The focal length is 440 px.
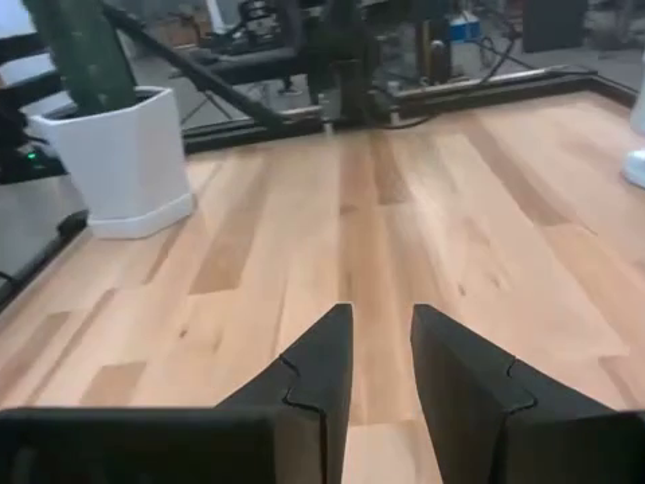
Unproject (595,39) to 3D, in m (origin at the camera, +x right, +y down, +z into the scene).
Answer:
(2.722, -2.015, 4.214)

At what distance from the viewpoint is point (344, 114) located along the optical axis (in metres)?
0.71

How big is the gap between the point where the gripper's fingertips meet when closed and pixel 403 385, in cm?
17.0

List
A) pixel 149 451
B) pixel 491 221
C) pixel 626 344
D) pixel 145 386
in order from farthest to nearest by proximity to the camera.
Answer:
pixel 491 221 > pixel 145 386 > pixel 626 344 > pixel 149 451

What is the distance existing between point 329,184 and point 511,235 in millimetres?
233

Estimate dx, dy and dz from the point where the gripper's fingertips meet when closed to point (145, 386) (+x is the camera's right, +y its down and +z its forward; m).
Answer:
(-0.136, 0.079, 0.194)

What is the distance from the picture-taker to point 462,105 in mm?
696

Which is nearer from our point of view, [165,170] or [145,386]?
[145,386]

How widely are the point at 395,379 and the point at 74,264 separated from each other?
379 mm

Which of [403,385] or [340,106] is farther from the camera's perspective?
[340,106]

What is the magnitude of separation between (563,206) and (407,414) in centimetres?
27.0

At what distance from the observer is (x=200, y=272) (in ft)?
1.36

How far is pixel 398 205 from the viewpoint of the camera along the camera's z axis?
0.46m

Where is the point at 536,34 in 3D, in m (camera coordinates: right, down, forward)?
(2.128, -2.061, 4.235)

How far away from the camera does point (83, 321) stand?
0.38 m

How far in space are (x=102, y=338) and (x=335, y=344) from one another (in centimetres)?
33.4

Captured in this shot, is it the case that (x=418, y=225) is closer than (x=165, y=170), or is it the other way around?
(x=418, y=225)

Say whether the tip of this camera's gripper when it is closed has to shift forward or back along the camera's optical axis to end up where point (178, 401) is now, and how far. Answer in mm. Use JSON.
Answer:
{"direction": "forward", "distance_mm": 177}

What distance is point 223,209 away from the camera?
531mm

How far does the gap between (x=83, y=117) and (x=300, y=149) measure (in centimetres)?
30.9

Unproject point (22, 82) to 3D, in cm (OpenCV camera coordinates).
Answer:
(-53.5, -28.4, 80.0)

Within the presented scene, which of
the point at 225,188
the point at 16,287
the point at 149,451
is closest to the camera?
the point at 149,451

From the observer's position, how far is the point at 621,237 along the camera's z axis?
1.124ft

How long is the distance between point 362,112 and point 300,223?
0.32 meters

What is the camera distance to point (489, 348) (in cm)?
7.8

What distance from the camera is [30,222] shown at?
603 millimetres

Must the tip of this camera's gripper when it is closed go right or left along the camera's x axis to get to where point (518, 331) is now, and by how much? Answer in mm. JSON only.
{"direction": "right", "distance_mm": 113}
